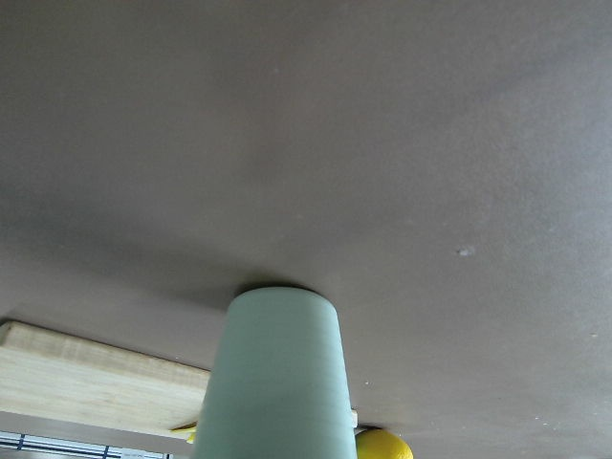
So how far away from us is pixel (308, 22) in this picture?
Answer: It's roughly 10.3 cm from the lens.
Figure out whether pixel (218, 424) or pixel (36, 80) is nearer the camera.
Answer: Pixel (36, 80), it seems.
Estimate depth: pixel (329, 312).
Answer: Roughly 22.5 cm from the viewpoint.
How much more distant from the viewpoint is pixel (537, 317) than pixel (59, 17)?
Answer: Just about 14.1 cm.
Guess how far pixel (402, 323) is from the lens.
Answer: It's 25.9 cm away.
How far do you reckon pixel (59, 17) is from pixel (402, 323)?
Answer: 22.0 cm or so.
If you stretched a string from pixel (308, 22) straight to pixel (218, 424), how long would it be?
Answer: Close to 15.2 cm.
